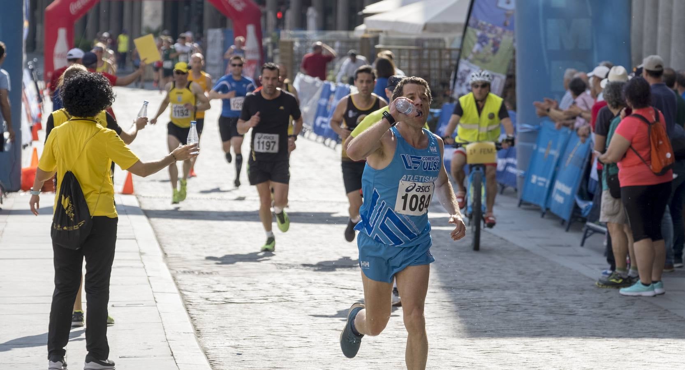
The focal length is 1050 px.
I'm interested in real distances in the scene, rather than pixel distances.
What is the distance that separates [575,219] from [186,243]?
15.4ft

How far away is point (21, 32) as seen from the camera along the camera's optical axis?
1341 cm

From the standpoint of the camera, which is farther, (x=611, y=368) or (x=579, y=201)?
(x=579, y=201)

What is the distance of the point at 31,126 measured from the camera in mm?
19406

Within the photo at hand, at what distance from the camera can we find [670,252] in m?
9.87

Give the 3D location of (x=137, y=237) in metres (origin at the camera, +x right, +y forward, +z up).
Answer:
(-2.07, 10.56, -0.53)

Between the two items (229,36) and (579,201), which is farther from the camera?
(229,36)

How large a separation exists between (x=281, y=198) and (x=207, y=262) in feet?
3.95

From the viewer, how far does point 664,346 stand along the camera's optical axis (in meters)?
6.91

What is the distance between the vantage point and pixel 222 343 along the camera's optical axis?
6.76m

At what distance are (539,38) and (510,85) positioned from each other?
22.1 feet

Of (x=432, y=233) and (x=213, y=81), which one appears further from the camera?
(x=213, y=81)

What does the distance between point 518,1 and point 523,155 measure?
220cm

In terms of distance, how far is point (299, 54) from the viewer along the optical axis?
35125 millimetres

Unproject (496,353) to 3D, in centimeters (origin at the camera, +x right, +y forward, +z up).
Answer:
(97, 662, -106)

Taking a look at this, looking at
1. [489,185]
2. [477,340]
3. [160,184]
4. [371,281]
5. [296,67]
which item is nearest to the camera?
[371,281]

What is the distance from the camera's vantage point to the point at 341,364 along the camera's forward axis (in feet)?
20.8

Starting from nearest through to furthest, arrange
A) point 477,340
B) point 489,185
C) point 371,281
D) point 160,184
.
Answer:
1. point 371,281
2. point 477,340
3. point 489,185
4. point 160,184

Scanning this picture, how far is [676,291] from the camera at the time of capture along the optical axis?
29.5 feet

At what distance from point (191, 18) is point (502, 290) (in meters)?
61.5

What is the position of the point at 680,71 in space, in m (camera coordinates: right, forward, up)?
(3.52, 10.94, 1.18)

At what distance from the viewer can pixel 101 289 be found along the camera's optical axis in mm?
5730

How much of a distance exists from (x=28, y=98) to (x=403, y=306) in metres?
15.7
